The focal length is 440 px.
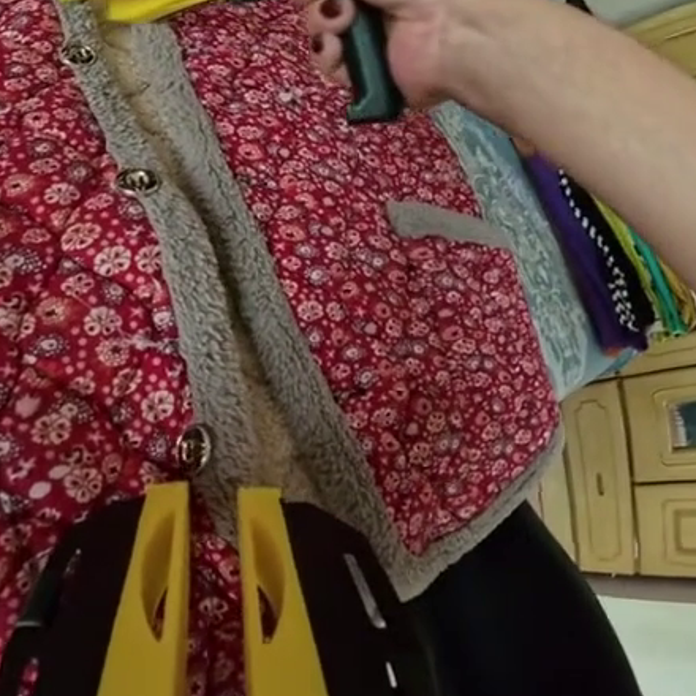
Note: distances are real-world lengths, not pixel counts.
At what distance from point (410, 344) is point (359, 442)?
0.10 metres

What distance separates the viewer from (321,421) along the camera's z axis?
239 mm

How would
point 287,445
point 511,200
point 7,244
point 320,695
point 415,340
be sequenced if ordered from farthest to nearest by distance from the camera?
point 511,200
point 415,340
point 287,445
point 7,244
point 320,695

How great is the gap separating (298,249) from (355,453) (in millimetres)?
128

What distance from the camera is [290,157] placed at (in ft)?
1.04

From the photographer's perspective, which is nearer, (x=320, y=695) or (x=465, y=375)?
(x=320, y=695)

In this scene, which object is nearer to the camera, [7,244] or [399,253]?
[7,244]

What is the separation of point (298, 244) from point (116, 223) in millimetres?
113

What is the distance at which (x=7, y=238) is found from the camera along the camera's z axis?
0.542 ft

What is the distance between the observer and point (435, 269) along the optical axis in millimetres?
359

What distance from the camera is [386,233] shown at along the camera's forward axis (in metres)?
0.34

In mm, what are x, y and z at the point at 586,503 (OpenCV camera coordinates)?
(1104, 593, 1836)

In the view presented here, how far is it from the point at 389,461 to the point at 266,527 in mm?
168

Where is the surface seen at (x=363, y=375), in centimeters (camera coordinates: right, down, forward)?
(0.9, 1.6, 27.1)

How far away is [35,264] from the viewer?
16.9 cm

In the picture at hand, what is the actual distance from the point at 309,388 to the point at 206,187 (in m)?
0.13

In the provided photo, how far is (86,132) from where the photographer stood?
0.725 feet

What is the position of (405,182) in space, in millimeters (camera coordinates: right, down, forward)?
(57, -151, 412)

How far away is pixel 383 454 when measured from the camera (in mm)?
256

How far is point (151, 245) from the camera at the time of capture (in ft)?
0.68

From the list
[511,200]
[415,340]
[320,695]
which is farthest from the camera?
[511,200]

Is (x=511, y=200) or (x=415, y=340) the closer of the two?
(x=415, y=340)
